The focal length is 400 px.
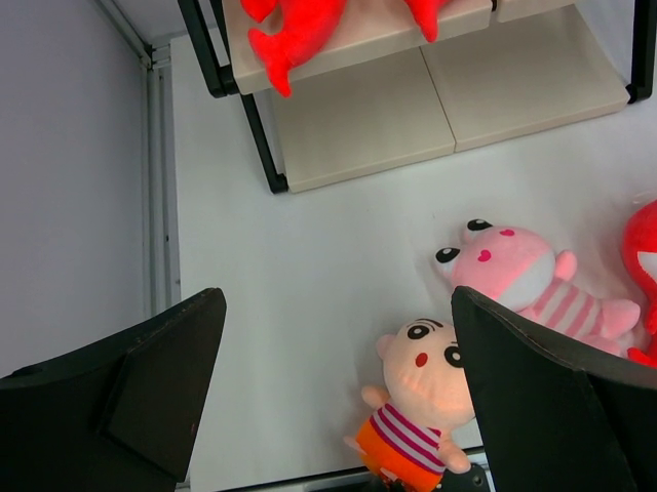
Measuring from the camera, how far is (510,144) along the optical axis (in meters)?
0.541

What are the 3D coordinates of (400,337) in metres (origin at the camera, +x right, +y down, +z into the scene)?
(0.070, 0.094, 0.415)

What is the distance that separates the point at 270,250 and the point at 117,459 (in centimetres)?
46.4

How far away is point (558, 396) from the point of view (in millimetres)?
77

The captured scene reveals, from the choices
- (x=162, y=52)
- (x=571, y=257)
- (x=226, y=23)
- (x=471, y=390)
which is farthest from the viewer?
(x=162, y=52)

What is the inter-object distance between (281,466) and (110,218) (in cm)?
39.1

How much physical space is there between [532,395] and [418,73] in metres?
0.561

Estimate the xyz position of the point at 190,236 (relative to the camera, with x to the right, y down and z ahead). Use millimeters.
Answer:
(-202, -15, 565)

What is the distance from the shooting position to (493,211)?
51.5 centimetres

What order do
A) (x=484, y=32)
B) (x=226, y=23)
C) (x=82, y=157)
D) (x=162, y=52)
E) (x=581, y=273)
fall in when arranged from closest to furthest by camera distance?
(x=226, y=23) → (x=581, y=273) → (x=82, y=157) → (x=484, y=32) → (x=162, y=52)

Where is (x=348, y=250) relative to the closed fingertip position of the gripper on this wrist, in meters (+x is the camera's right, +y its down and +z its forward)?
(0.018, -0.014, 0.376)

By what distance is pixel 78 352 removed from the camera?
84 millimetres

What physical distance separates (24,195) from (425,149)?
1.521 ft

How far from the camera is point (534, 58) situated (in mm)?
549

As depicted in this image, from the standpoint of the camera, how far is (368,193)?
1.796 feet

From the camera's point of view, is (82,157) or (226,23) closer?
(226,23)

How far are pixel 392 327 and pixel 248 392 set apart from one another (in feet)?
0.629

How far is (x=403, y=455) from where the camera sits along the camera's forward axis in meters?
0.378

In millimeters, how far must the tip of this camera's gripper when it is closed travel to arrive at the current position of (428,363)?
267

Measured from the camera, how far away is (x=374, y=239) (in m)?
0.525

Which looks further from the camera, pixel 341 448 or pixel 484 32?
pixel 484 32

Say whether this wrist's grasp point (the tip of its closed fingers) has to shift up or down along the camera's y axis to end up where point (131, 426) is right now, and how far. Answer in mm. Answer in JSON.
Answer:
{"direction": "down", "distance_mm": 19}

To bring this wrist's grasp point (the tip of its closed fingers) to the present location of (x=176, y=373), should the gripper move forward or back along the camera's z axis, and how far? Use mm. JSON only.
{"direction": "back", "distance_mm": 43}

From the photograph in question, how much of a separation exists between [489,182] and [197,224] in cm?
40.5

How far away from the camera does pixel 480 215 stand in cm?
51.5

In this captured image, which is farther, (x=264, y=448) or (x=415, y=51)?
(x=415, y=51)

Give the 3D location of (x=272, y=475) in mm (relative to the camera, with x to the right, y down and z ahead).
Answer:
(-70, 261, 454)
